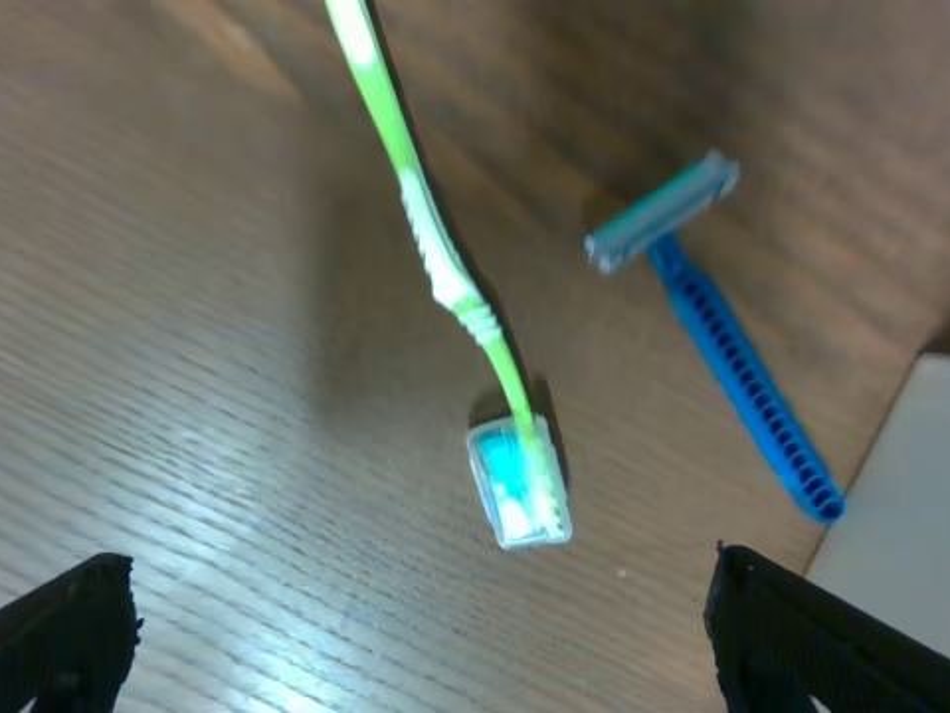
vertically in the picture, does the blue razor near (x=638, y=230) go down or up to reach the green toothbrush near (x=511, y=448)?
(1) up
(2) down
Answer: (2) down
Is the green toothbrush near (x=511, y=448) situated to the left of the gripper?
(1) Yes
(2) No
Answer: (2) No
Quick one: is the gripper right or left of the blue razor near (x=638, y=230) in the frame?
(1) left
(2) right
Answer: (1) left
